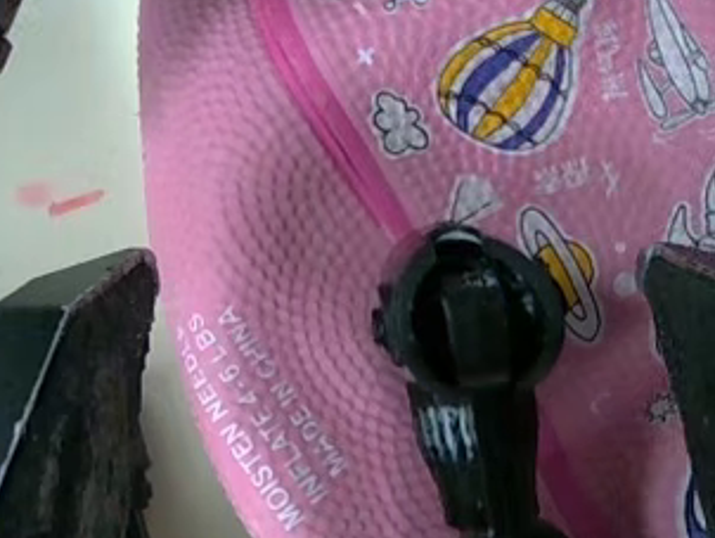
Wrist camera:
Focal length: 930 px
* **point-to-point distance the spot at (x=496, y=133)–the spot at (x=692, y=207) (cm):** 2.7
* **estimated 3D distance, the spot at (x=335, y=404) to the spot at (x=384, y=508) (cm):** 1.5
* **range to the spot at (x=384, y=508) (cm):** 12.5
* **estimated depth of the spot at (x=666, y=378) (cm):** 12.0
